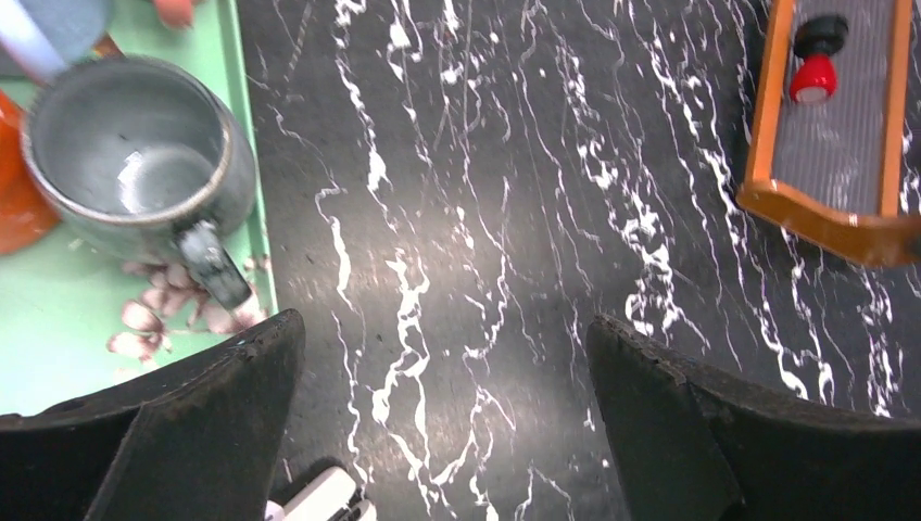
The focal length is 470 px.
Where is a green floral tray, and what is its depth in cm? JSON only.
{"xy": [103, 319], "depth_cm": 26.5}
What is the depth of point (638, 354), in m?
0.108
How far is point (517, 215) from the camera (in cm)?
36.3
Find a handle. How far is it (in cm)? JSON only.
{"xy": [215, 274], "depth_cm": 21.7}
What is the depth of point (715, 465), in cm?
7.7
